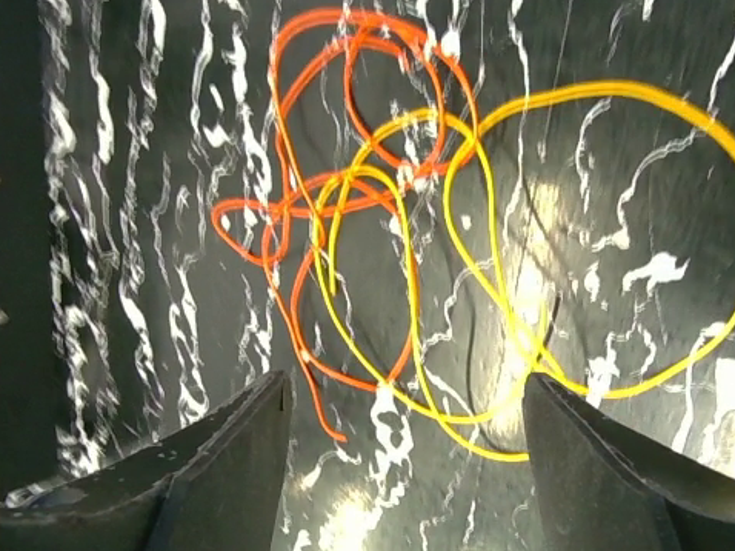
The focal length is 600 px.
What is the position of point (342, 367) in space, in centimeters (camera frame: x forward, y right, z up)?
(31.8, -1.3, -4.8)

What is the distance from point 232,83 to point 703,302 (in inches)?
10.02

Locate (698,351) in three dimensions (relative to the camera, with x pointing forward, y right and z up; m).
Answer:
(0.210, 0.121, -0.028)

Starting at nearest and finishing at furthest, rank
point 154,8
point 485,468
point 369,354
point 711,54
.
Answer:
1. point 711,54
2. point 485,468
3. point 369,354
4. point 154,8

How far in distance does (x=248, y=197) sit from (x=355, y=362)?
109 mm

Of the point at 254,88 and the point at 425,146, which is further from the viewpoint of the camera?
the point at 254,88

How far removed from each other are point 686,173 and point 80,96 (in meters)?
0.379

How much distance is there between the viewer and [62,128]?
44.0 cm

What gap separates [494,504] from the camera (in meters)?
0.274

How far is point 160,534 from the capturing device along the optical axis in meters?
0.071

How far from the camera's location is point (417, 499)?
0.301 m

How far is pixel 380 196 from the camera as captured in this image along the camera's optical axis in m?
0.285

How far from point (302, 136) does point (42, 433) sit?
0.329 metres

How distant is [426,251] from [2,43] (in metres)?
0.297

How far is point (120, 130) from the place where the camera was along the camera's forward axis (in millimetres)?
399

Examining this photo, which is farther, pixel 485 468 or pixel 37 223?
pixel 37 223

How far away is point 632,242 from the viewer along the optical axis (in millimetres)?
219

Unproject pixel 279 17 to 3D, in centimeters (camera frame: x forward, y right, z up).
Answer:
(30.6, -4.3, 12.7)

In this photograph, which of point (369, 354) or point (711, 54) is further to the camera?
point (369, 354)

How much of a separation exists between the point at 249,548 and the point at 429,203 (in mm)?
188

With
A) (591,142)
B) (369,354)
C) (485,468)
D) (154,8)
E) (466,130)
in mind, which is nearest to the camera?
(591,142)

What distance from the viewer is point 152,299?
0.410m

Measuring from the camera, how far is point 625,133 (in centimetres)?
21.5
